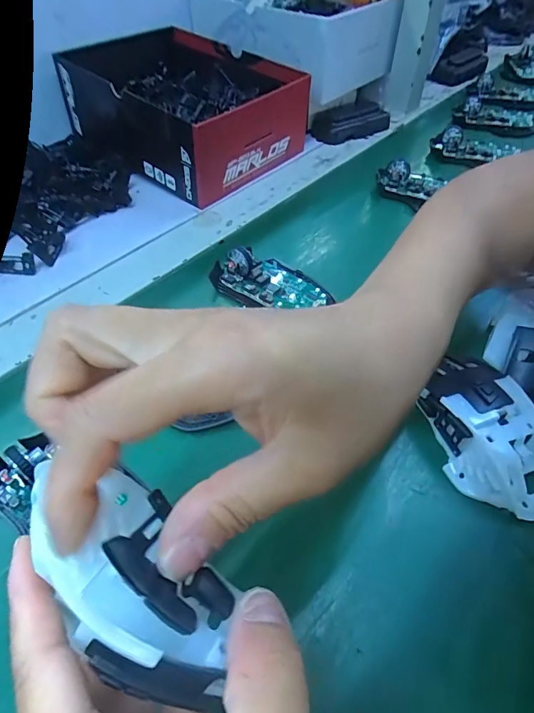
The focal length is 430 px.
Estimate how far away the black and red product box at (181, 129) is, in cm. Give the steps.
Edges: (52, 56), (304, 145)
Physical size ≈ 33.5 cm
Size in the image = √((304 - 52)² + (145 - 56)²) = 267 px
Depth = focal length × physical size / size in the image = 430 × 33.5 / 267 = 54.0 cm
